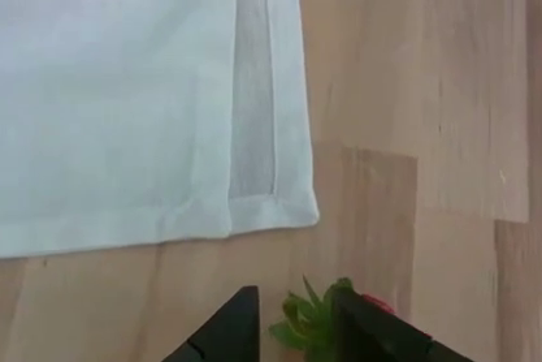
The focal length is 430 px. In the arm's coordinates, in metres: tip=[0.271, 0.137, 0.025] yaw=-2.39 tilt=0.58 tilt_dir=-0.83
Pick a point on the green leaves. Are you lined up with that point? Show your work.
Green leaves: pixel (299, 323)
Spot straight below the gripper: (295, 312)
Offset right in the image ≈ 0.001 m
Offset up in the image ≈ -0.004 m
Image right, in the arm's axes = (cos(yaw), sin(yaw)) = (cos(-2.39), sin(-2.39)) = (-0.731, -0.683)
Image up, in the arm's axes = (-sin(yaw), cos(yaw)) = (0.683, -0.731)
Move = offset right · image right + offset up · image up = 0.001 · (-0.731, -0.683) + (-0.004) · (0.683, -0.731) = (-0.003, 0.002) m
Goal = tip + move = (0.271, 0.137) + (-0.003, 0.002) = (0.268, 0.139) m
Length of the move = √((-0.003)² + 0.002²) = 0.004 m
Lined up (within 0.02 m)? 0.004 < 0.02, so yes
